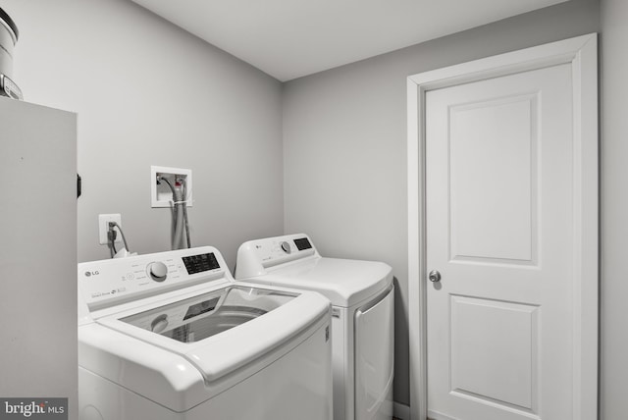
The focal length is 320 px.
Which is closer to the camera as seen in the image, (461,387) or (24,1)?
(24,1)

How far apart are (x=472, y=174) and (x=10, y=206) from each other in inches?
77.1

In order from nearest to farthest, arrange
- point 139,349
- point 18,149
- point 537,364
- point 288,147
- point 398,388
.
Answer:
point 18,149 < point 139,349 < point 537,364 < point 398,388 < point 288,147

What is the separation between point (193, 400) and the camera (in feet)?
2.27

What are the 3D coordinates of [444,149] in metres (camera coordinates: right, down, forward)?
(0.80, -0.37, 1.92)

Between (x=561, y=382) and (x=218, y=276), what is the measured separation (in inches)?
72.8

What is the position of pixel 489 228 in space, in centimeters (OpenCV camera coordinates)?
(100, 10, 181)

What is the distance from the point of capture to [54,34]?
48.7 inches

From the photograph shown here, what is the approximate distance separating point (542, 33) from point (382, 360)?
187 centimetres

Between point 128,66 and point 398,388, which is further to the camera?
point 398,388

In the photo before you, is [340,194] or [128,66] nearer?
[128,66]

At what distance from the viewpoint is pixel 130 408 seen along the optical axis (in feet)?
2.54

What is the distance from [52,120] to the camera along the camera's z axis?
0.60 metres

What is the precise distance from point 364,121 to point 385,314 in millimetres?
1237

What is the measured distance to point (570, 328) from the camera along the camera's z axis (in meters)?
1.61

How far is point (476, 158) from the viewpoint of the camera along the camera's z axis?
1831mm

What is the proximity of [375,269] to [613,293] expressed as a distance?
103 centimetres

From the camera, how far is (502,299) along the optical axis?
177 cm

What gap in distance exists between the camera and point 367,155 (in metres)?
2.12

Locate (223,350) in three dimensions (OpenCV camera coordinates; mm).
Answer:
(-230, 356, 798)

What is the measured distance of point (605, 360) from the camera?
142cm

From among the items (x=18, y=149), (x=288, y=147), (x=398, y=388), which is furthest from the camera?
(x=288, y=147)

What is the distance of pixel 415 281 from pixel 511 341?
589mm
